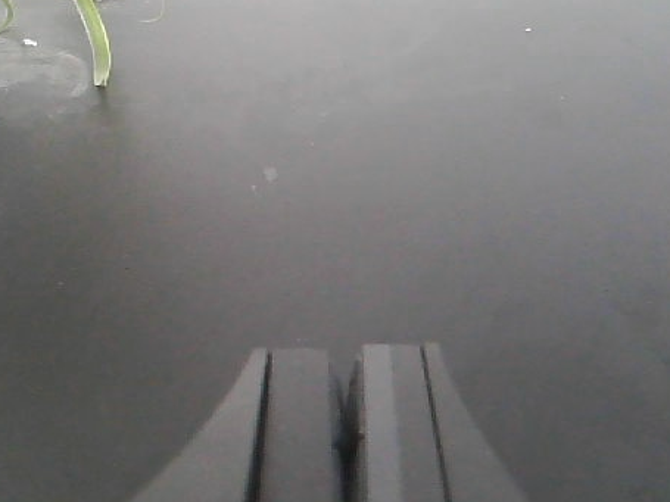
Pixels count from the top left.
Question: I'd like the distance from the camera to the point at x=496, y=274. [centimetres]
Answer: 33.5

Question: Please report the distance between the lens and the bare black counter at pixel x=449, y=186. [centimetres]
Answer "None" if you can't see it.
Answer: 39.4

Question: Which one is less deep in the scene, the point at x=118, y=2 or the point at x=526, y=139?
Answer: point at x=526, y=139

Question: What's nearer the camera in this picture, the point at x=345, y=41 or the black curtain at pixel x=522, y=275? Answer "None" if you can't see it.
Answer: None

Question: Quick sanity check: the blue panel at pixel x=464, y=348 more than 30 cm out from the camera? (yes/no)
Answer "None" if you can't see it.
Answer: None

